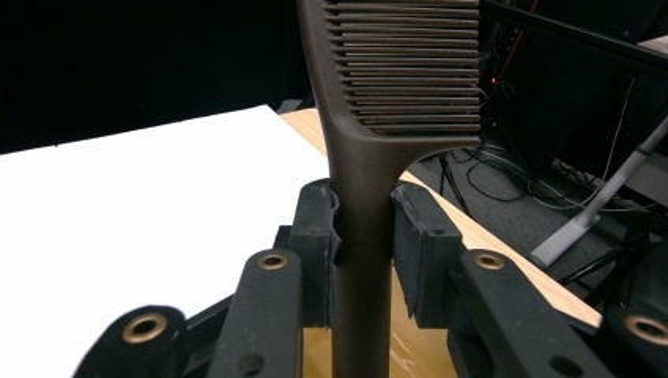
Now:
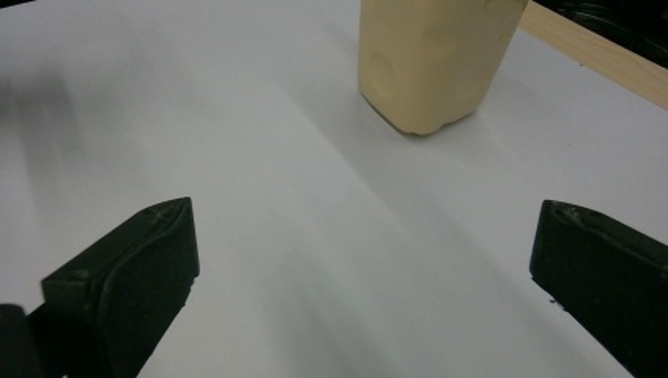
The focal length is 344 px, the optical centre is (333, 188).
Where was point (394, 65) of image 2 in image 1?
out of view
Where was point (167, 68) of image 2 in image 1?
out of view
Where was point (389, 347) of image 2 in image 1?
out of view
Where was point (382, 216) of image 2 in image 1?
out of view
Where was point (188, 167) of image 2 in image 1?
out of view
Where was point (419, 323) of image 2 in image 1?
out of view
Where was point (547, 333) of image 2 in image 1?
out of view
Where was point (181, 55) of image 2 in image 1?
out of view
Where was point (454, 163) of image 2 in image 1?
out of view
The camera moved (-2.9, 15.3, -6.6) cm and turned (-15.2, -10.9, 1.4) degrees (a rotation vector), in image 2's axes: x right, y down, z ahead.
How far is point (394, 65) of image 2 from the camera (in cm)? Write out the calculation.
In image 1: out of view, so can't triangulate
Depth ~ 22.3 cm
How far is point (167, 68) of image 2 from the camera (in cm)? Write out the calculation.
In image 1: out of view, so can't triangulate
Depth ~ 32.2 cm
